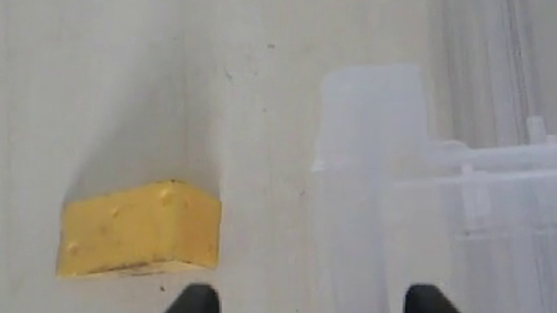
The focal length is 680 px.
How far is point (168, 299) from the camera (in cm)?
31.4
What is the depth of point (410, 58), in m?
0.368
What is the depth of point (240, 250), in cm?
32.5
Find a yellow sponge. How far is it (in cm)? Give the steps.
Location: (160, 226)
Endpoints: (61, 233), (218, 223)
Apparent span = √((218 − 61)² + (233 − 223)²) = 157 px
Real span ≈ 7.1 cm
Depth = focal length × real span ÷ apparent span = 680 × 7.1 ÷ 157 = 30.8 cm
